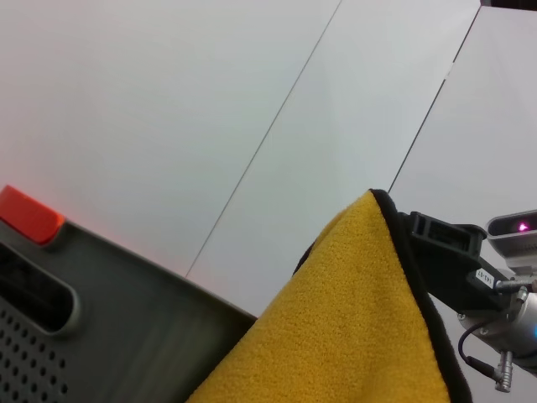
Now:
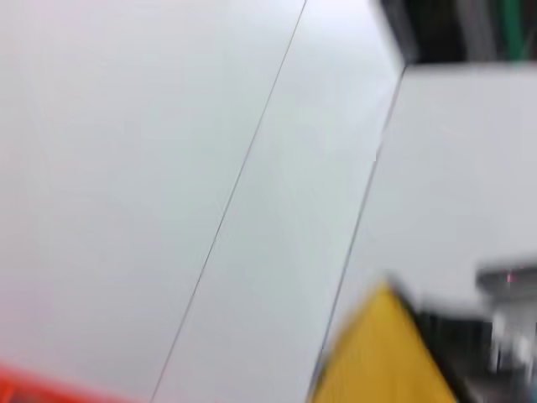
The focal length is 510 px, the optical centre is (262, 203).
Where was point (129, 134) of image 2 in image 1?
[185, 23]
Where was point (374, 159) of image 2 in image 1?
[425, 103]
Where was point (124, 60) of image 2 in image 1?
out of view
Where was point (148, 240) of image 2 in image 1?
[188, 138]
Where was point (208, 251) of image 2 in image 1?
[245, 162]
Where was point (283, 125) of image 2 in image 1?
[340, 46]
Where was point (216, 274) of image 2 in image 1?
[249, 188]
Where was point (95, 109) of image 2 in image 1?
out of view
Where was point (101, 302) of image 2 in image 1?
[136, 190]
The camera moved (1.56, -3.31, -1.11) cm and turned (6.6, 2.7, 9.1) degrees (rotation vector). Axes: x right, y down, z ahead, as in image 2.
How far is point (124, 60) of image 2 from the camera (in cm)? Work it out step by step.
Same point in image 1: out of view, so can't triangulate
Depth by eye ≈ 54.2 cm
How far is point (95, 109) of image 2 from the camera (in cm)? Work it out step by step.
Same point in image 1: out of view, so can't triangulate
Depth by eye ≈ 51.9 cm
